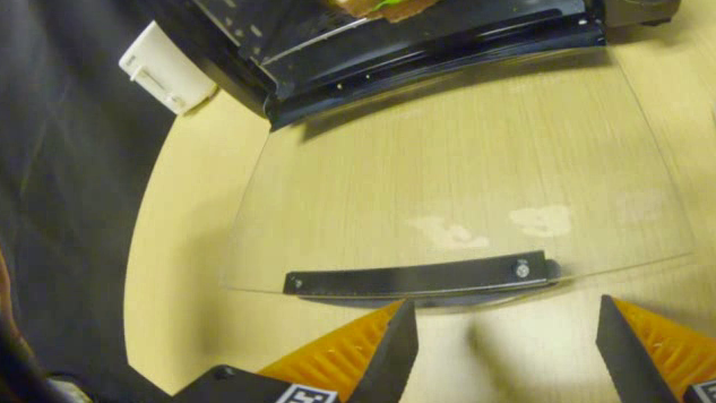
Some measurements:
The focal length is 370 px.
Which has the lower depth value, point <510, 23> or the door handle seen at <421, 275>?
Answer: the door handle seen at <421, 275>
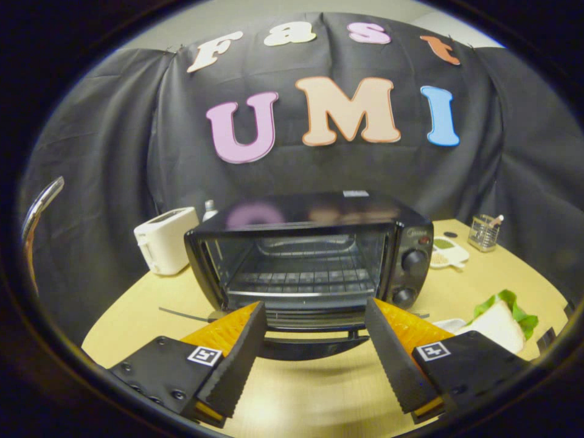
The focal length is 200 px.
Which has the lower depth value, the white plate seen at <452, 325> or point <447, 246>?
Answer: the white plate seen at <452, 325>
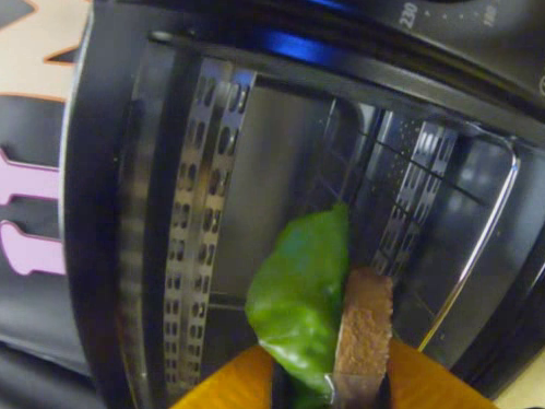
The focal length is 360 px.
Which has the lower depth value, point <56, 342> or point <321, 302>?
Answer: point <321, 302>
